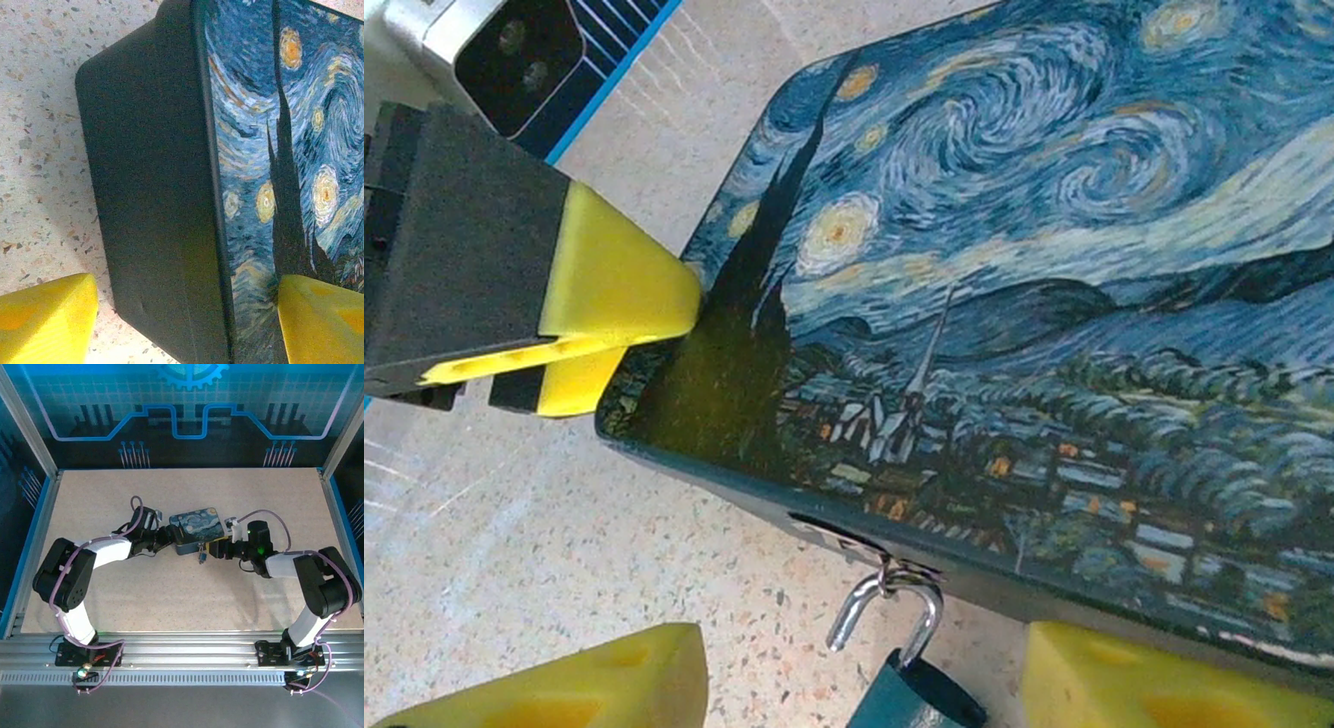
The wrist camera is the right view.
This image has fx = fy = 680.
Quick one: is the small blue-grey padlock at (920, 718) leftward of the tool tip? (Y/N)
N
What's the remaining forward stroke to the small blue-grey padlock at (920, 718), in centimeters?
2.9
